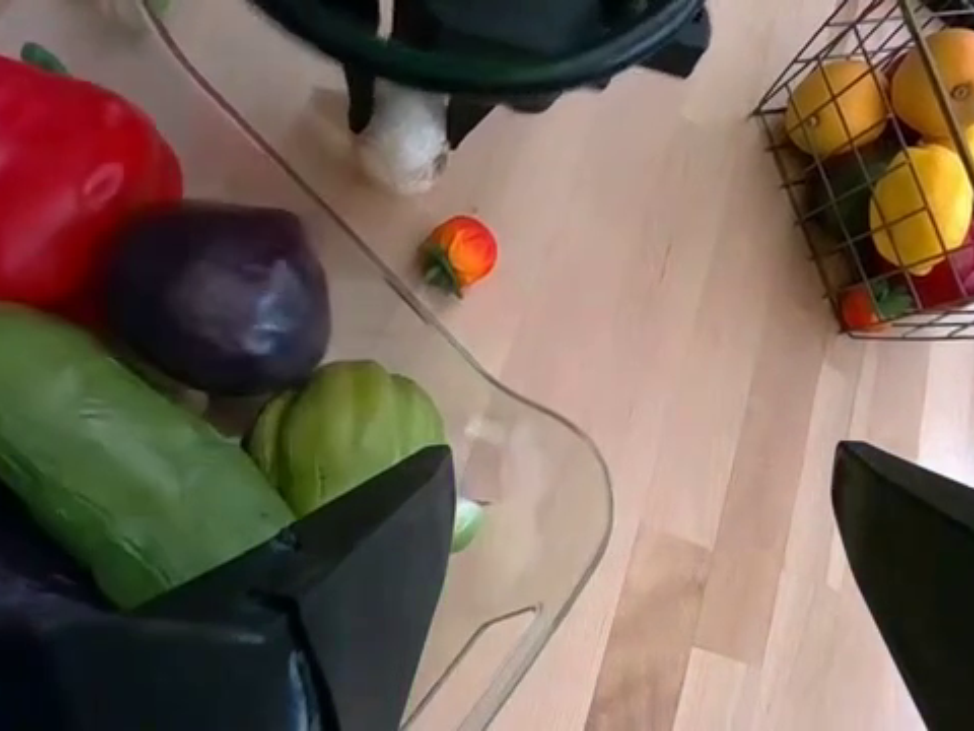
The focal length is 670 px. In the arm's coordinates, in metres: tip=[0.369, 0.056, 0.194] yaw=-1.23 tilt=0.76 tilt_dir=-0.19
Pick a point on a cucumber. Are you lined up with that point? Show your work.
Cucumber: at (84, 451)
Going straight down, the gripper lands at: (397, 524)
Gap right in the picture ≈ -0.098 m
Gap up in the picture ≈ 0.013 m
Picture right, in the arm's axes = (cos(yaw), sin(yaw)) = (cos(-1.23), sin(-1.23)) = (0.334, -0.942)
Picture up, in the arm's axes = (-sin(yaw), cos(yaw)) = (0.942, 0.334)
Move = gap right × picture right + gap up × picture up = -0.098 × (0.334, -0.942) + 0.013 × (0.942, 0.334) = (-0.020, 0.097) m
Goal = tip + move = (0.369, 0.056) + (-0.020, 0.097) = (0.349, 0.153) m
Distance to move = √((-0.020)² + 0.097²) = 0.099 m
Lined up (within 0.02 m)? 0.099 ≥ 0.02, so no
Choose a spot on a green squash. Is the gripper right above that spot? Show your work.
Green squash: at (343, 431)
Going straight down, the gripper lands at: (397, 524)
Gap right in the picture ≈ -0.032 m
Gap up in the picture ≈ 0.027 m
Picture right, in the arm's axes = (cos(yaw), sin(yaw)) = (cos(-1.23), sin(-1.23)) = (0.334, -0.942)
Picture up, in the arm's axes = (-sin(yaw), cos(yaw)) = (0.942, 0.334)
Move = gap right × picture right + gap up × picture up = -0.032 × (0.334, -0.942) + 0.027 × (0.942, 0.334) = (0.015, 0.039) m
Goal = tip + move = (0.369, 0.056) + (0.015, 0.039) = (0.384, 0.095) m
Distance to move = √(0.015² + 0.039²) = 0.042 m
Lined up (within 0.02 m)? 0.042 ≥ 0.02, so no
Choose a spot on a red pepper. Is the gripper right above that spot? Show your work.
Red pepper: at (31, 173)
Going straight down, the gripper lands at: (397, 524)
Gap right in the picture ≈ -0.126 m
Gap up in the picture ≈ 0.093 m
Picture right, in the arm's axes = (cos(yaw), sin(yaw)) = (cos(-1.23), sin(-1.23)) = (0.334, -0.942)
Picture up, in the arm's axes = (-sin(yaw), cos(yaw)) = (0.942, 0.334)
Move = gap right × picture right + gap up × picture up = -0.126 × (0.334, -0.942) + 0.093 × (0.942, 0.334) = (0.046, 0.150) m
Goal = tip + move = (0.369, 0.056) + (0.046, 0.150) = (0.415, 0.206) m
Distance to move = √(0.046² + 0.150²) = 0.157 m
Lined up (within 0.02 m)? 0.157 ≥ 0.02, so no
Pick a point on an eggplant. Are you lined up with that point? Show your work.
Eggplant: at (218, 295)
Going straight down, the gripper lands at: (397, 524)
Gap right in the picture ≈ -0.074 m
Gap up in the picture ≈ 0.059 m
Picture right, in the arm's axes = (cos(yaw), sin(yaw)) = (cos(-1.23), sin(-1.23)) = (0.334, -0.942)
Picture up, in the arm's axes = (-sin(yaw), cos(yaw)) = (0.942, 0.334)
Move = gap right × picture right + gap up × picture up = -0.074 × (0.334, -0.942) + 0.059 × (0.942, 0.334) = (0.031, 0.089) m
Goal = tip + move = (0.369, 0.056) + (0.031, 0.089) = (0.400, 0.145) m
Distance to move = √(0.031² + 0.089²) = 0.094 m
Lined up (within 0.02 m)? 0.094 ≥ 0.02, so no
